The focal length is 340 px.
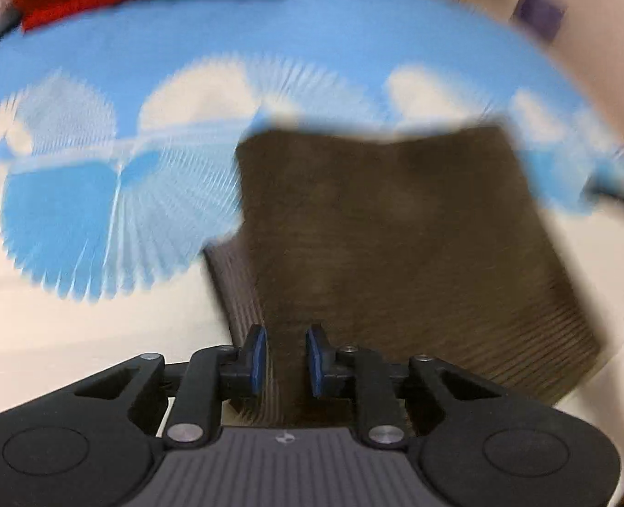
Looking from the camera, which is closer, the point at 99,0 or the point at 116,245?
the point at 116,245

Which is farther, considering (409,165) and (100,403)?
(409,165)

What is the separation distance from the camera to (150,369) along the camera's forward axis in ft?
0.278

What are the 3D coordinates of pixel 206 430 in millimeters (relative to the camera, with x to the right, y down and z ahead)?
(-21, 36, 61)

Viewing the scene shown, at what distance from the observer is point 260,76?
38.2 centimetres

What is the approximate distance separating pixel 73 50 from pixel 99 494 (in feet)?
1.901

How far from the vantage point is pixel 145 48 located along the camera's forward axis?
0.380 metres

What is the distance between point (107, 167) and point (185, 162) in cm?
7.7

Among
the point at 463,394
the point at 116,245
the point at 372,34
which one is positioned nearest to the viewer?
the point at 463,394

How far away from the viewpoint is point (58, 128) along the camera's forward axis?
0.280 meters

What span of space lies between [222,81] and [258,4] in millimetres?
301

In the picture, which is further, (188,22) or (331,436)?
(188,22)

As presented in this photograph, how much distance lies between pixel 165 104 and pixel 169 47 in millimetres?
146

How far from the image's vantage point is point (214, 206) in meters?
0.273

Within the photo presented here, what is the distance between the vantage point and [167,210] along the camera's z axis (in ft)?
0.860

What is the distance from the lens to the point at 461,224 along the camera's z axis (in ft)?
0.734

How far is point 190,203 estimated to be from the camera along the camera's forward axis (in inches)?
10.62

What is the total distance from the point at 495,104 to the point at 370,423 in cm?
59.4

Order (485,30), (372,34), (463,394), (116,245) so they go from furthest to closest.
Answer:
(485,30) > (372,34) > (116,245) > (463,394)

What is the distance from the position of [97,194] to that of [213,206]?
0.109 metres

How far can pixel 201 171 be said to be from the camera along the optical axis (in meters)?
0.289

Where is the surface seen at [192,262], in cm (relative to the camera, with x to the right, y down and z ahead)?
(-8.9, 0.7, 24.5)

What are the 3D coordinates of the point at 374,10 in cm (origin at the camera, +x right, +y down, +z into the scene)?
(14.7, -52.7, 59.9)
